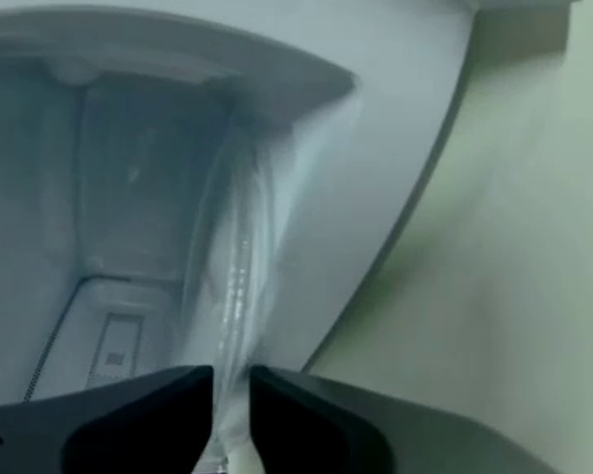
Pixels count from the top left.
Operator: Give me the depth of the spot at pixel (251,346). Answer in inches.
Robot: approx. 3.7 inches
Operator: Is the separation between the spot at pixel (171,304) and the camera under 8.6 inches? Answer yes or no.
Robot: no
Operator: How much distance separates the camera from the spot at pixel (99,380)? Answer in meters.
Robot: approx. 0.180 meters
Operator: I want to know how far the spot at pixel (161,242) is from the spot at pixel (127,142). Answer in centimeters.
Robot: approx. 15.3 centimeters
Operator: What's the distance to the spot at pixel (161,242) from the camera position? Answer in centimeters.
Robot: approx. 31.8 centimeters
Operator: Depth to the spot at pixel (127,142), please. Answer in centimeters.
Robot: approx. 22.2 centimeters
